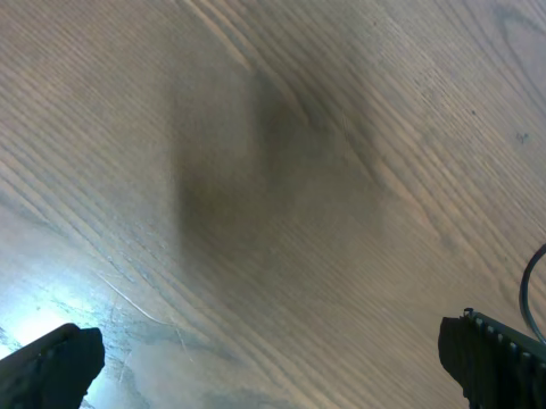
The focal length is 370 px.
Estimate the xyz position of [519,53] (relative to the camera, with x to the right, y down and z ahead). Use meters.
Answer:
(0.260, -0.159, 0.387)

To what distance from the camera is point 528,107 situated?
0.384 metres

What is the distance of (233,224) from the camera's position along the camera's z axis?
280mm

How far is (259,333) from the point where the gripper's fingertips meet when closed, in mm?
193

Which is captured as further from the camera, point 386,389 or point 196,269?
point 386,389

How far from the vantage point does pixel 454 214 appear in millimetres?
343

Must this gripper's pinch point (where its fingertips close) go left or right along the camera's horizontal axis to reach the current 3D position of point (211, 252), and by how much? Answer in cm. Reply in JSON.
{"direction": "left", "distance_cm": 4.4}

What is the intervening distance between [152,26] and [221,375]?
26.4cm

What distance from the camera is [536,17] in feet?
1.312

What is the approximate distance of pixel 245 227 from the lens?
282 mm

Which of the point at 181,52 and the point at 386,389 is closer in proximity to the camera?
the point at 181,52

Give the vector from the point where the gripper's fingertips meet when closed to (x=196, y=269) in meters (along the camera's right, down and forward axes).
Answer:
(-0.055, 0.014, 0.174)

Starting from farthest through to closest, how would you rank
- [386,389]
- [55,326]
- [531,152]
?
[531,152] → [386,389] → [55,326]

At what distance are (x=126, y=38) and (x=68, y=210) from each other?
0.434 feet

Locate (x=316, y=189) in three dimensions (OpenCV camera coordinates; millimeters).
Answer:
(36, -13, 303)

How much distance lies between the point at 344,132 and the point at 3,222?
0.258 meters

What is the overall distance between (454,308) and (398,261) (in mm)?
72

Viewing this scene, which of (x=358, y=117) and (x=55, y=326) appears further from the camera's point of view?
(x=358, y=117)

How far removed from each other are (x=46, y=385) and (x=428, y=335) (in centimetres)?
31.6

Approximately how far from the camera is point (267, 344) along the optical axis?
0.915ft

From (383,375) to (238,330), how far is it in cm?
13.1

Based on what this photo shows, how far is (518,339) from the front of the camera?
73mm

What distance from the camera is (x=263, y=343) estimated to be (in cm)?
27.8

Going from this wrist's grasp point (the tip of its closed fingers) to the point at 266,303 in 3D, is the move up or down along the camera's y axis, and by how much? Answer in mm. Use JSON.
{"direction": "down", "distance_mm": 42}

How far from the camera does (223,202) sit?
0.279 m

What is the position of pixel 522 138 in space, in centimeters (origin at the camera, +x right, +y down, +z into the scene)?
(25.7, -6.9, 37.8)

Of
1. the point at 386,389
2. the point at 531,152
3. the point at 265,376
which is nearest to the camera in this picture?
the point at 265,376
